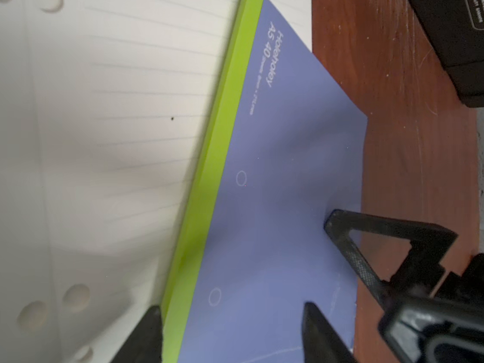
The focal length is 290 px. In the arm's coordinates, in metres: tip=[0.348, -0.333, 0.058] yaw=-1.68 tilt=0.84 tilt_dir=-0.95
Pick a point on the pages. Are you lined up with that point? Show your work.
Pages: at (52, 107)
Spot straight below the gripper: (186, 283)
Gap right in the image: about -0.049 m
Gap up in the image: about 0.062 m
Image right, in the arm's axes = (cos(yaw), sin(yaw)) = (cos(-1.68), sin(-1.68)) = (-0.109, -0.994)
Image up, in the arm's axes = (-sin(yaw), cos(yaw)) = (0.994, -0.109)
Move = gap right * image right + gap up * image up = -0.049 * (-0.109, -0.994) + 0.062 * (0.994, -0.109) = (0.067, 0.042) m
New position = tip + move = (0.348, -0.333) + (0.067, 0.042) = (0.415, -0.291) m
Length of the move = sqrt(0.067^2 + 0.042^2) = 0.079 m
Lined up (within 0.02 m)? 0.079 >= 0.02, so no
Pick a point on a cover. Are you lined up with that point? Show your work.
Cover: at (274, 174)
Spot straight below the gripper: (186, 283)
Gap right in the image: about 0.053 m
Gap up in the image: about 0.041 m
Image right, in the arm's axes = (cos(yaw), sin(yaw)) = (cos(-1.68), sin(-1.68)) = (-0.109, -0.994)
Image up, in the arm's axes = (-sin(yaw), cos(yaw)) = (0.994, -0.109)
Move = gap right * image right + gap up * image up = 0.053 * (-0.109, -0.994) + 0.041 * (0.994, -0.109) = (0.035, -0.057) m
New position = tip + move = (0.348, -0.333) + (0.035, -0.057) = (0.383, -0.390) m
Length of the move = sqrt(0.035^2 + (-0.057)^2) = 0.067 m
Lined up (within 0.02 m)? 0.067 >= 0.02, so no
